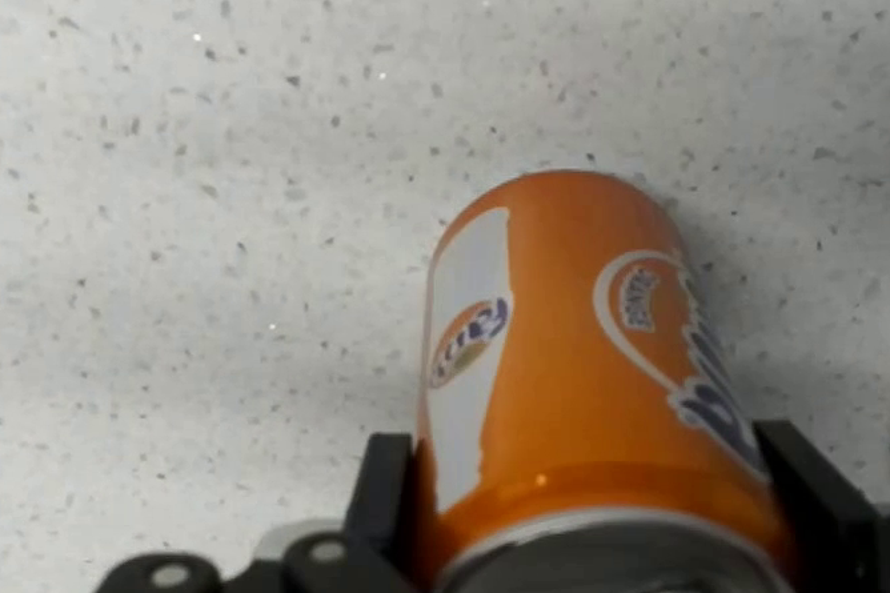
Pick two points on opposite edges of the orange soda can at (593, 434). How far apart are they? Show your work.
Actual size ≈ 5.2 cm
Edges: (417, 449), (749, 421)
Apparent size = sqrt((749 - 417)^2 + (449 - 421)^2) = 333 px
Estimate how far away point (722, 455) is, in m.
0.138
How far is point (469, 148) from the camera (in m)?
0.204
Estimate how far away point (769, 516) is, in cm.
13.3
